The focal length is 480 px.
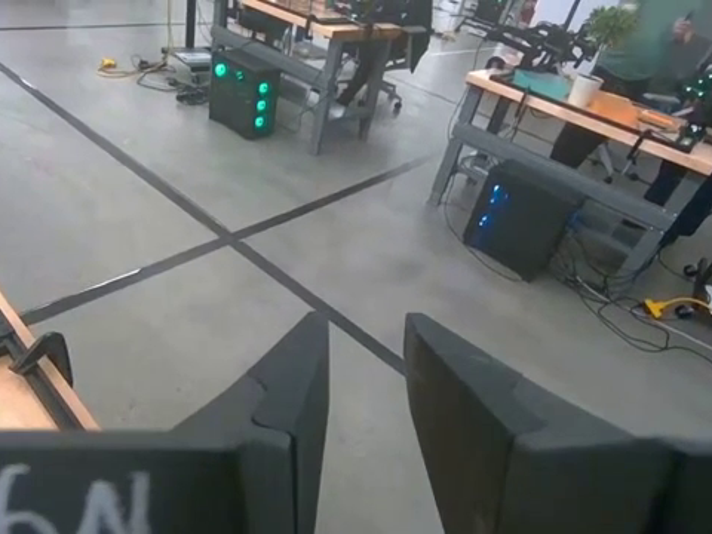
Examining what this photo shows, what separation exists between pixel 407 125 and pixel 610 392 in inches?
118.49

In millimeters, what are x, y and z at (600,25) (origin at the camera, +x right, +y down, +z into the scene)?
(1351, -1343, 2787)

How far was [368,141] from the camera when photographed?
403.8 centimetres

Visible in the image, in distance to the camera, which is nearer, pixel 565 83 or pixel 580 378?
pixel 580 378

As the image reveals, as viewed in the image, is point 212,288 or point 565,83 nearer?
point 212,288

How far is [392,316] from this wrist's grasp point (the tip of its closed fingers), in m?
2.241

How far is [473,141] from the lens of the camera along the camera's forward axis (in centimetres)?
300.6

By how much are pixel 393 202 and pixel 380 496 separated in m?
2.066

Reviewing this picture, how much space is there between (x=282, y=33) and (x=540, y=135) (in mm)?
1942

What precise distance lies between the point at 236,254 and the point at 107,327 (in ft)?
2.479

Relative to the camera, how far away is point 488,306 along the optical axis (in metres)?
2.587

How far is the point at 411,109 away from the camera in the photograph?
492.3cm

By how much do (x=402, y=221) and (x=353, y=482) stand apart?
5.982 feet

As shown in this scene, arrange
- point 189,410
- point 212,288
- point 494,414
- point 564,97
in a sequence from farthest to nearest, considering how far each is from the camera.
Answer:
point 564,97
point 212,288
point 189,410
point 494,414

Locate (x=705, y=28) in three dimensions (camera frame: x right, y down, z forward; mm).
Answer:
(1941, -1331, 2852)

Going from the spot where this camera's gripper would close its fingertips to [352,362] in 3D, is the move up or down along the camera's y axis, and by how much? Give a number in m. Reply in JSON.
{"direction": "down", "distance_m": 0.382}

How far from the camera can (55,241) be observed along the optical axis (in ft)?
7.167

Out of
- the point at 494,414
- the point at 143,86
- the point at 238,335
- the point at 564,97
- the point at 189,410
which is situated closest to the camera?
the point at 494,414

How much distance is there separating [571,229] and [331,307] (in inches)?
63.57

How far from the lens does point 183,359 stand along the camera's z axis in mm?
1825

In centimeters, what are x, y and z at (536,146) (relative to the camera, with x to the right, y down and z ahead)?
(108.2, -73.4, 301.6)

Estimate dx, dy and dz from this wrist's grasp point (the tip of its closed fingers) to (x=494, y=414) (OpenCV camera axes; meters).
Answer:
(0.018, 0.002, -0.044)

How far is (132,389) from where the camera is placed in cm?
166.2

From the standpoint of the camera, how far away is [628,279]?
2.887 meters

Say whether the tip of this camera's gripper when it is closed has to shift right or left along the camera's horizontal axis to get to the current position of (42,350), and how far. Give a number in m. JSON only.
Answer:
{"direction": "left", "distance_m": 0.444}

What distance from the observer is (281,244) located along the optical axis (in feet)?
8.517
